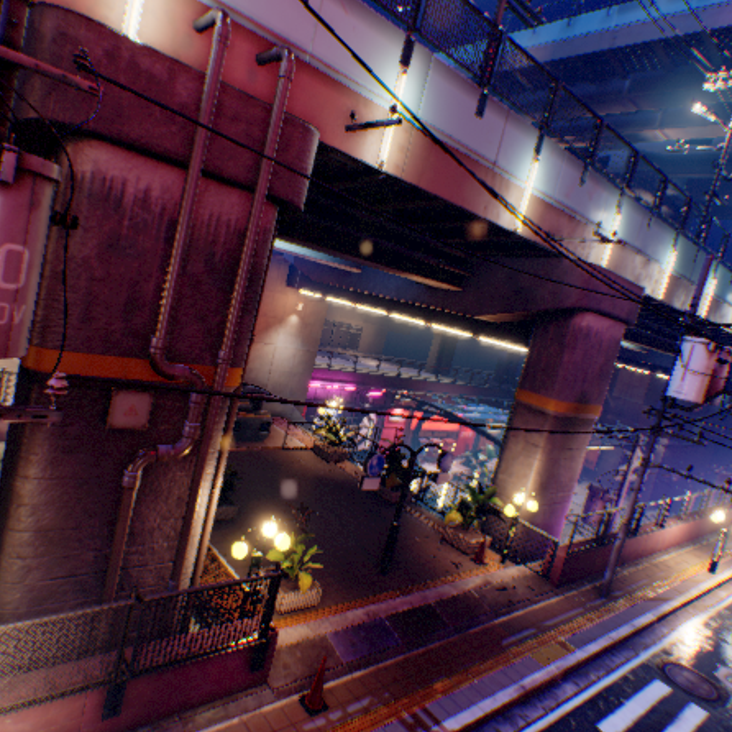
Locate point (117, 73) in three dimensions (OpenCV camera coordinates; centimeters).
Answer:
(-317, -373, 636)

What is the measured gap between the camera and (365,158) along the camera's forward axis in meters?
10.2

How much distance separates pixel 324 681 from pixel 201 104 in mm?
9690

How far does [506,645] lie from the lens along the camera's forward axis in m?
12.1

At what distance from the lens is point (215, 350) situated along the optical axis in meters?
8.35

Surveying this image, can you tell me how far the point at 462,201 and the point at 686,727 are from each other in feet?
39.6

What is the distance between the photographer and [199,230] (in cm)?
767

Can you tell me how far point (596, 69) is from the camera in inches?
1370

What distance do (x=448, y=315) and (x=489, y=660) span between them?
1232cm

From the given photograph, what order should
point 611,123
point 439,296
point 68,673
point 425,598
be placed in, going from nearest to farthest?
1. point 68,673
2. point 425,598
3. point 439,296
4. point 611,123

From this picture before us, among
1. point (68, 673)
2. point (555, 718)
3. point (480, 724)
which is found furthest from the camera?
point (555, 718)

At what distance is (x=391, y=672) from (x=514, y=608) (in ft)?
16.0

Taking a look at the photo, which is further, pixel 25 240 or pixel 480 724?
pixel 480 724

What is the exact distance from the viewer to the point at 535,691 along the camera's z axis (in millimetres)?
11131

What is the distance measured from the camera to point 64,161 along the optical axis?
6.46 m

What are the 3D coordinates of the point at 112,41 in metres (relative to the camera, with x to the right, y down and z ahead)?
(-3.18, -4.05, 6.24)

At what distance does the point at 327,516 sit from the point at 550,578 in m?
6.61

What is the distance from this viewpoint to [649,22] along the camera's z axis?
30367mm

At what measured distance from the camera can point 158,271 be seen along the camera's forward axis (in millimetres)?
7426

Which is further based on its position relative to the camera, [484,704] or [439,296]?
[439,296]

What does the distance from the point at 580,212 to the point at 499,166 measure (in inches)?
164

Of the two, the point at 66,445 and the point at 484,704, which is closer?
the point at 66,445

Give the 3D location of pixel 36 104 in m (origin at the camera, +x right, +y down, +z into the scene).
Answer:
(-4.01, -3.19, 6.04)
